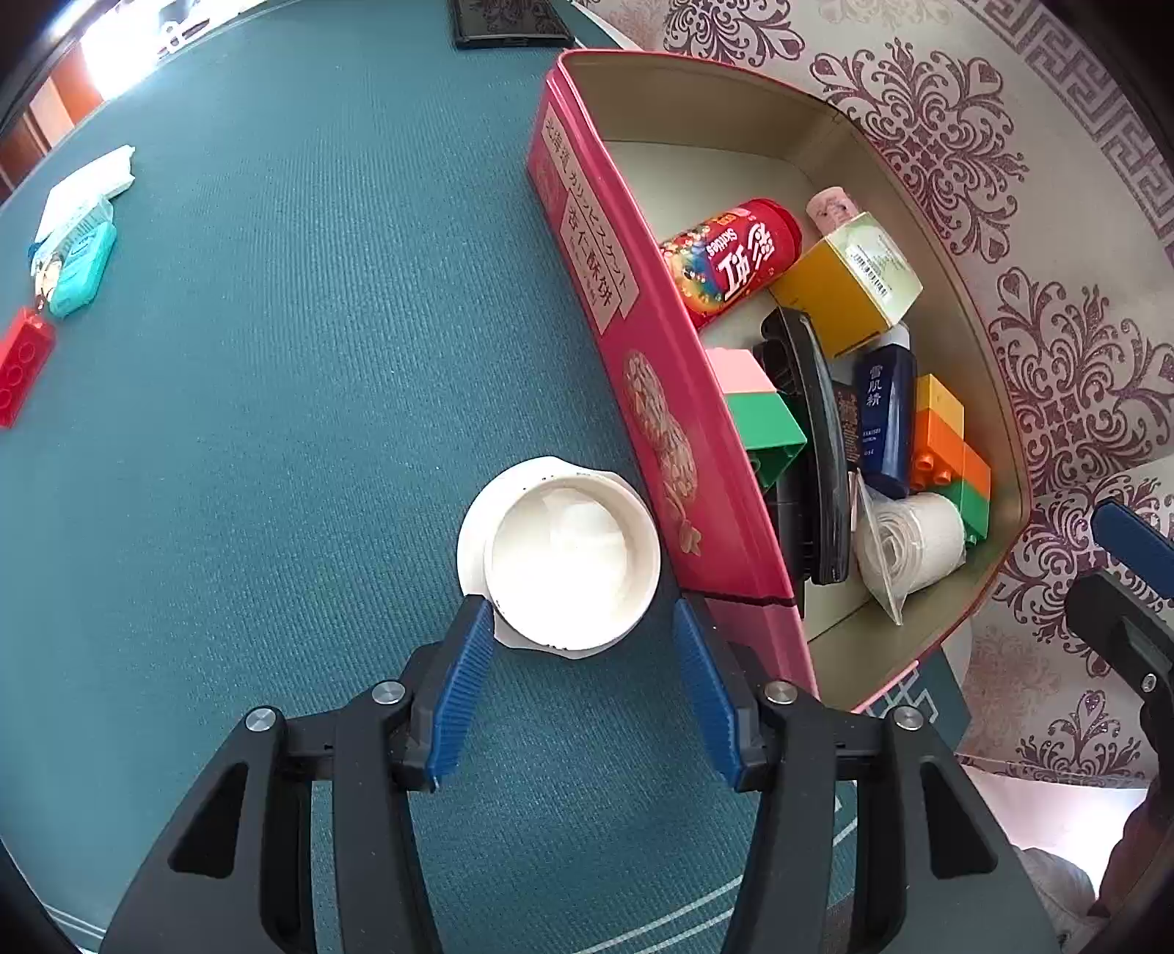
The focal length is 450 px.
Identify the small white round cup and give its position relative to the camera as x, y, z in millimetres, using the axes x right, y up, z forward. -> (-5, -19, 120)
